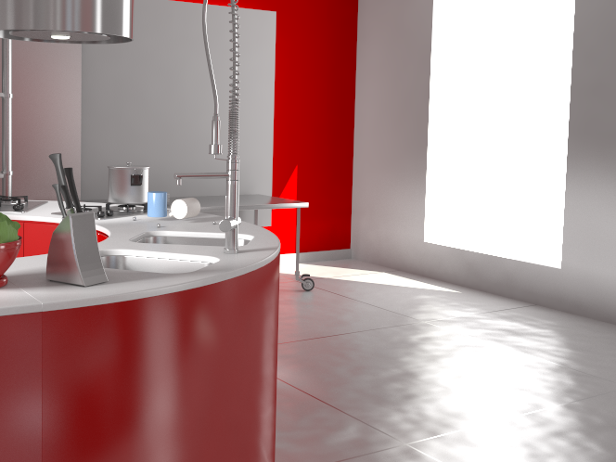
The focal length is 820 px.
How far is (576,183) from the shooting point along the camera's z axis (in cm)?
579

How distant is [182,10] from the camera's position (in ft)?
20.6

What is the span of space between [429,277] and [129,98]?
114 inches

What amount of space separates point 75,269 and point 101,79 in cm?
421

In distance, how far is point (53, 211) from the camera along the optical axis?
140 inches

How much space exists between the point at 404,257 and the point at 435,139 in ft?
3.52

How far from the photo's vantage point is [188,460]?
2.23 meters

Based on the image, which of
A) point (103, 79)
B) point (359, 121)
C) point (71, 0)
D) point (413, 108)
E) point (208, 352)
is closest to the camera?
point (208, 352)

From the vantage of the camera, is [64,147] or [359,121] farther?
[359,121]

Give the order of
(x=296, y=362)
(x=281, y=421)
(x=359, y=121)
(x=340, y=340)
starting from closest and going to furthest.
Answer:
(x=281, y=421)
(x=296, y=362)
(x=340, y=340)
(x=359, y=121)

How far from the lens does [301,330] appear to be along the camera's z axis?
17.0ft

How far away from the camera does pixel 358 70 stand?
25.1 ft

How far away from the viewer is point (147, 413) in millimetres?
2092

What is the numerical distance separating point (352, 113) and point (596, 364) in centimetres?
374

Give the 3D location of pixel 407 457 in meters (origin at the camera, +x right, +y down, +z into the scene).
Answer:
(0.39, 0.89, 3.30)

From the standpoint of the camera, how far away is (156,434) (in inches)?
83.6

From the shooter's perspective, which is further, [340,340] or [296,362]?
[340,340]

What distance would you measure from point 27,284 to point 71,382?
0.30 metres

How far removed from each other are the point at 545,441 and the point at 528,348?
1467 millimetres

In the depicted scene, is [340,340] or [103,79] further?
[103,79]

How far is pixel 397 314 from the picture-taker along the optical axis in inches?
224

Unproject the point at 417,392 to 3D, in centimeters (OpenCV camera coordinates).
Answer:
(53, 78, 408)

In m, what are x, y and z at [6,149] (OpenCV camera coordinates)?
(-1.99, -0.53, 5.31)
